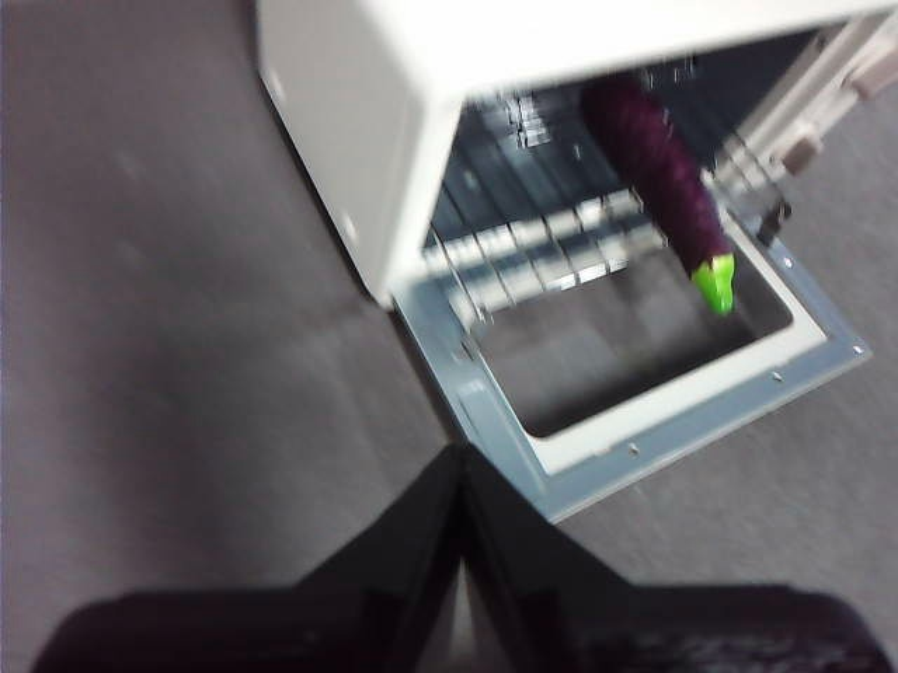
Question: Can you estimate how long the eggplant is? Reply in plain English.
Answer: It's 14.8cm long.

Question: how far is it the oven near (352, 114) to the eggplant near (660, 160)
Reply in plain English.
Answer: Estimated: 18.0cm.

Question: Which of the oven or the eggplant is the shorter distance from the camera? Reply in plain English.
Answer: The oven.

